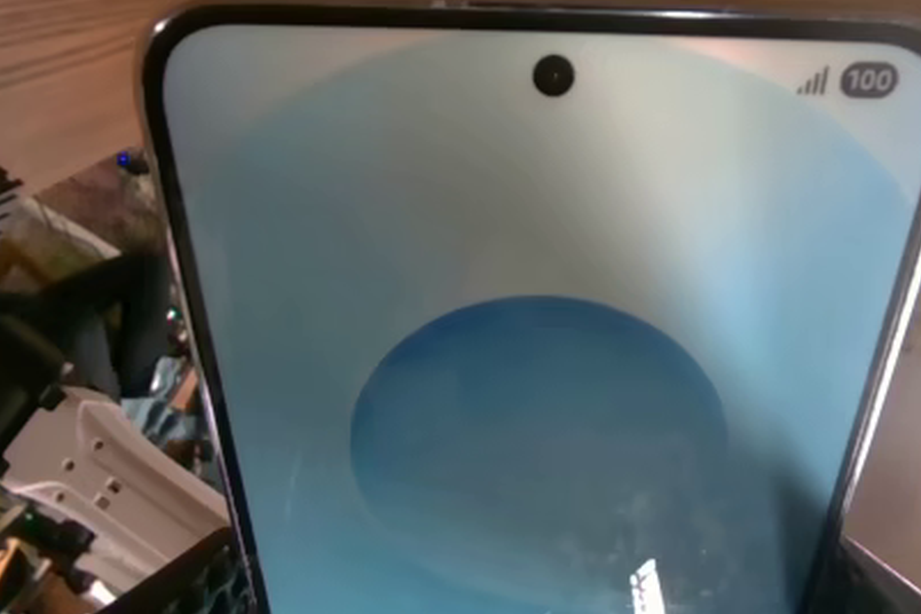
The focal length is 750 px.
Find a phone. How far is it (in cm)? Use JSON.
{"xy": [550, 223], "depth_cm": 6.8}
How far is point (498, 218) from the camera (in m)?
0.07
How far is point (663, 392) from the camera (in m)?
0.08
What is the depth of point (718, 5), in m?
0.06
